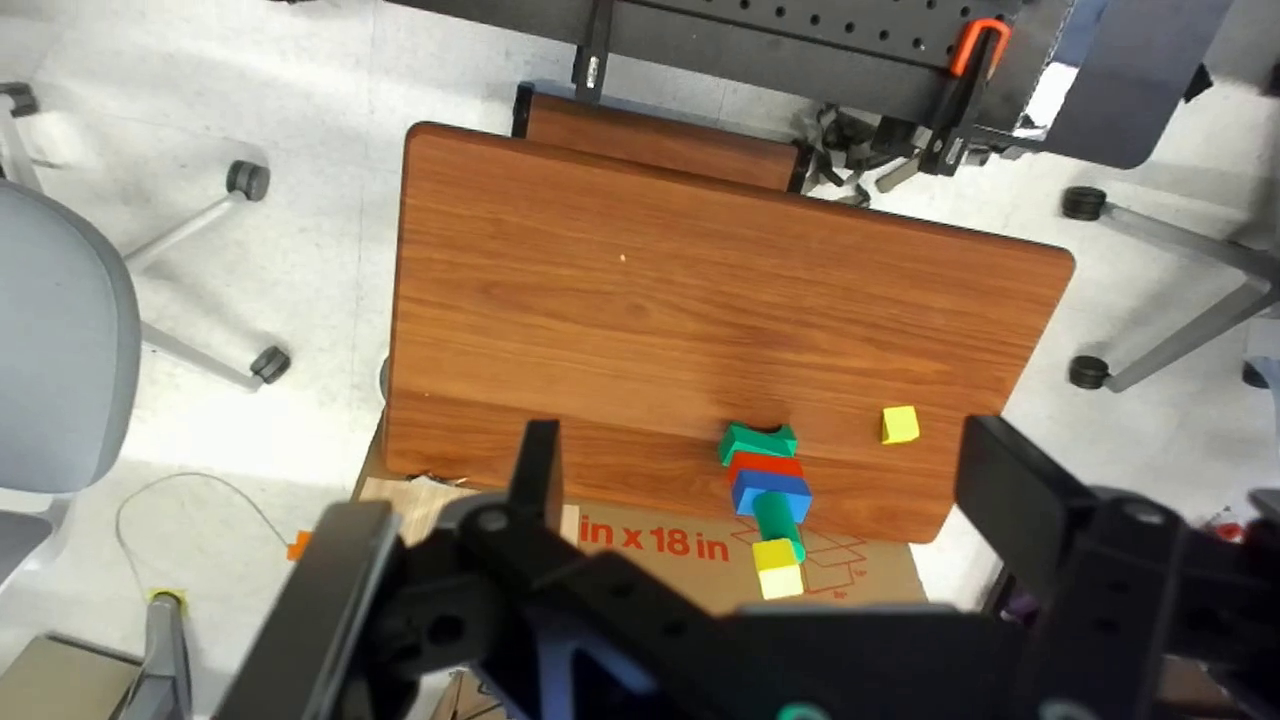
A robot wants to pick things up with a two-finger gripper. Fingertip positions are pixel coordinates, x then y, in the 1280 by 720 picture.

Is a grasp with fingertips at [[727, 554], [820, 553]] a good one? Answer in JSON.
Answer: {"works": true}

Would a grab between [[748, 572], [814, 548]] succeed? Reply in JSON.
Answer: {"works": true}

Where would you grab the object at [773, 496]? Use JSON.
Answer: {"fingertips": [[736, 575], [825, 543]]}

